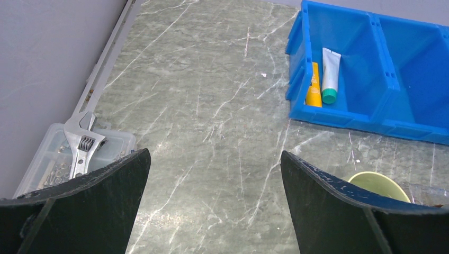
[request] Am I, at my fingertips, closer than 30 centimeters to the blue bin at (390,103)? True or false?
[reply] false
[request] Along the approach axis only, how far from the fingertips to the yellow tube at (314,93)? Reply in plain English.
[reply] Looking down the gripper's axis, the fingertips are behind the yellow tube at (314,93) by 26.9 centimeters.
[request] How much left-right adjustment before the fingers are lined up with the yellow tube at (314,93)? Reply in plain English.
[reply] Measured left/right from the fingertips, the yellow tube at (314,93) sits 18.7 centimeters to the right.
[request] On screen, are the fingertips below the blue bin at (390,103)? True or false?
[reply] True.
